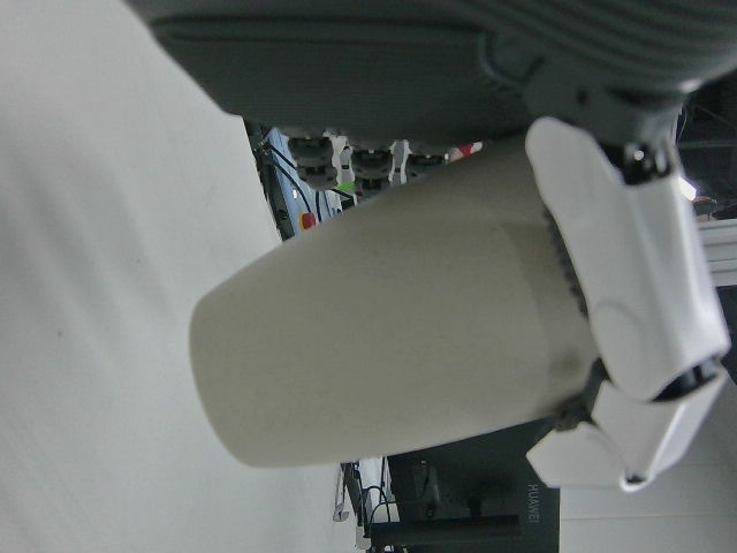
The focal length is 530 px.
Question: How far off is the spot at (113,37) from whoever took this picture? (in cm) Roughly is fine.
Answer: approximately 34 cm

Question: Compare the spot at (329,421) with the spot at (381,175): which one is closer to the camera?
Answer: the spot at (329,421)

Question: So how far away from us is the spot at (534,70) in this picture? (in cm) Roughly is fine.
Answer: approximately 8 cm

